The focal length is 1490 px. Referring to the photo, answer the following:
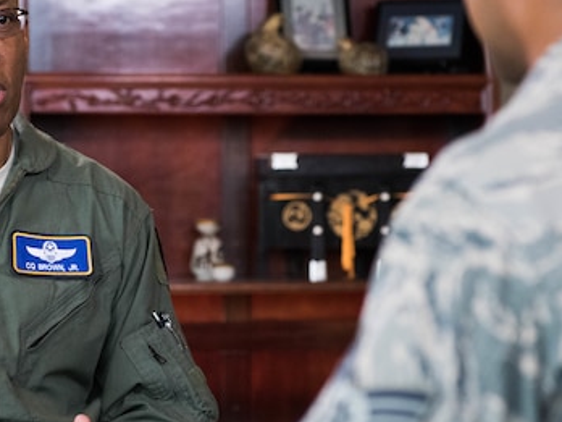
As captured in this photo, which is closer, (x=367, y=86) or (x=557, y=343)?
(x=557, y=343)

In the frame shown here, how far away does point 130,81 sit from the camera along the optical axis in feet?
13.3

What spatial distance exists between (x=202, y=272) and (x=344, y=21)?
2.79 feet

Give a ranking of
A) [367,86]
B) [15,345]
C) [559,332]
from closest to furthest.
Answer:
[559,332] < [15,345] < [367,86]

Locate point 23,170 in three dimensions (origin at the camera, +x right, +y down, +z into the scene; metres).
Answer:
(-0.42, -0.07, 2.40)

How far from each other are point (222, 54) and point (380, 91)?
54 cm

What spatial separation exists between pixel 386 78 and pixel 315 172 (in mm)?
365

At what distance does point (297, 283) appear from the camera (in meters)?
4.17

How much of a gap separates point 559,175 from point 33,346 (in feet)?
4.72

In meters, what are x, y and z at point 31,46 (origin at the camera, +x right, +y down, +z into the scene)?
(-0.73, -0.48, 4.35)

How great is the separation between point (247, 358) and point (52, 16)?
45.2 inches

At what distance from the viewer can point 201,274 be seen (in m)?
4.28

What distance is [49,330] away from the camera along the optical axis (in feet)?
7.58

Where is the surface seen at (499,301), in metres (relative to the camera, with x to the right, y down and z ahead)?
(0.14, 0.06, 0.96)

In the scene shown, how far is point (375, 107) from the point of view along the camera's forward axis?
417cm

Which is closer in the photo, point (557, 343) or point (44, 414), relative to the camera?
point (557, 343)

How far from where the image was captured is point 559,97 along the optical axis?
41.6 inches

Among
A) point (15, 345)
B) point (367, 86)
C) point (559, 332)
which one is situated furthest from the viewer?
point (367, 86)

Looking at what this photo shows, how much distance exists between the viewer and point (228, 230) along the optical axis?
444 cm

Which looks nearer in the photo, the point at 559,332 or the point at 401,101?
the point at 559,332

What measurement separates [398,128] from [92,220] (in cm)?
218

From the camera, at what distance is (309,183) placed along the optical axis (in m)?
4.33

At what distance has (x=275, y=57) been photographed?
4.22 meters
